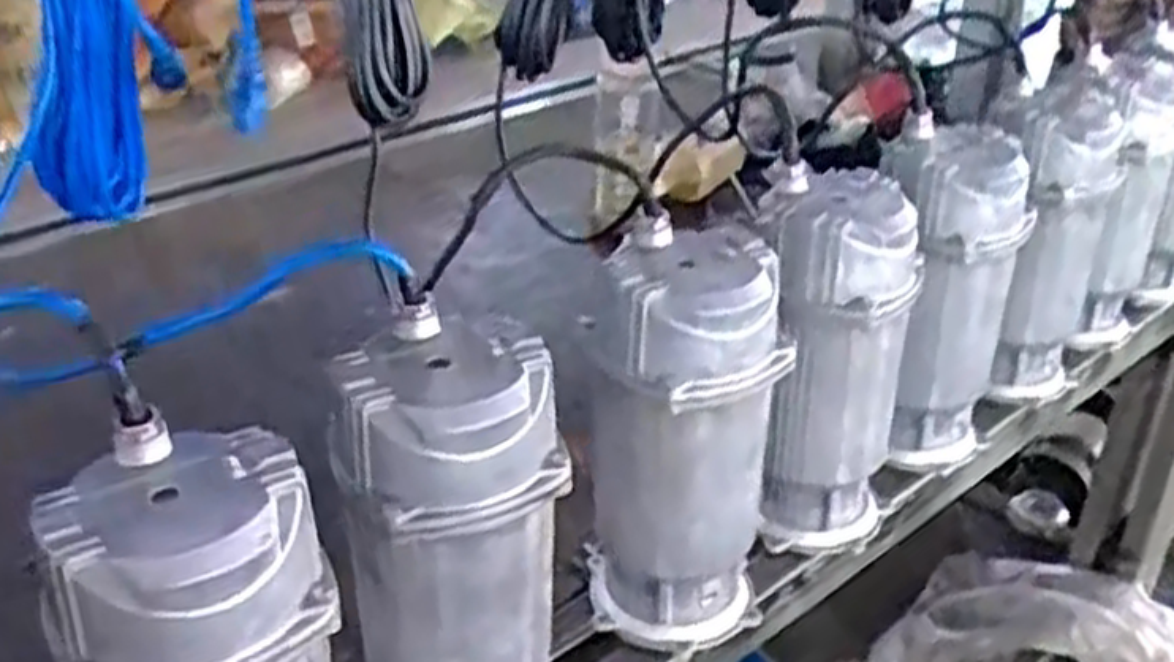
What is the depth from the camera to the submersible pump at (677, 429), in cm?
84.9
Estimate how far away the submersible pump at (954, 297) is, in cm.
103.0
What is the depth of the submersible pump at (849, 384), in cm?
94.5
